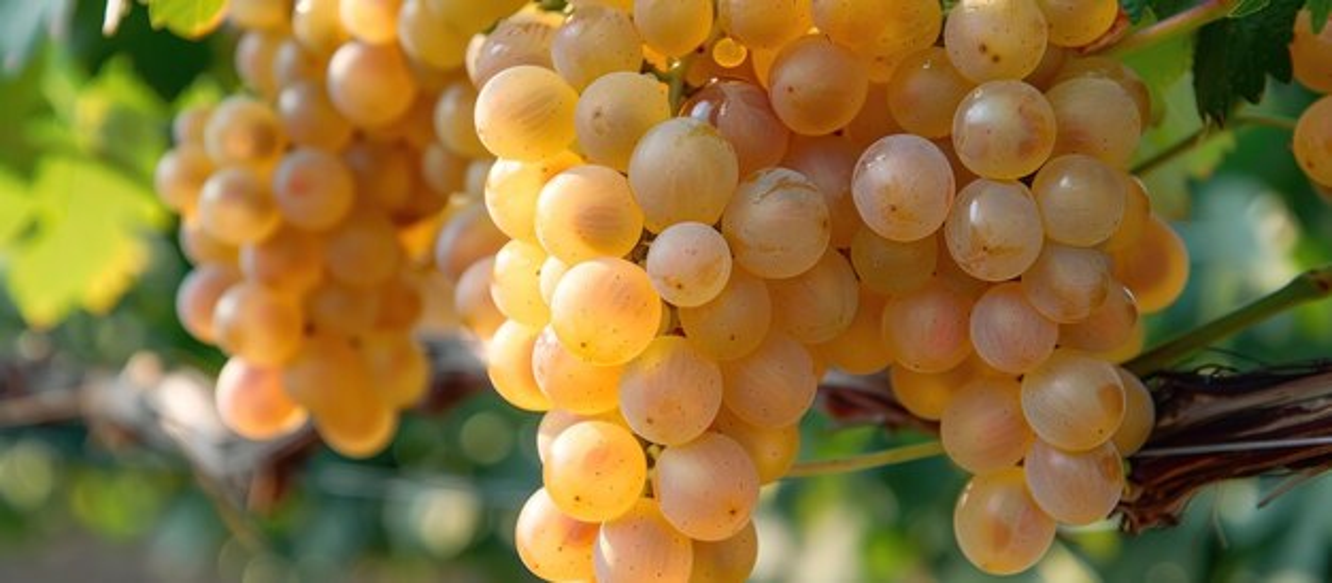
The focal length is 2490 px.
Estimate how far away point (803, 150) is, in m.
0.434
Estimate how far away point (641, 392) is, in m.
0.410
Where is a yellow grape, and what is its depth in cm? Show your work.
Position in the image: (605, 311)
Edges: (552, 301), (660, 320)
Span in pixels = sqrt((660 - 552)**2 + (320 - 301)**2) = 110 px
Actual span ~ 1.8 cm
Depth = focal length * actual span / span in pixels = 2490 * 1.8 / 110 = 40.7 cm
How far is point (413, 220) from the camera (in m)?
0.578
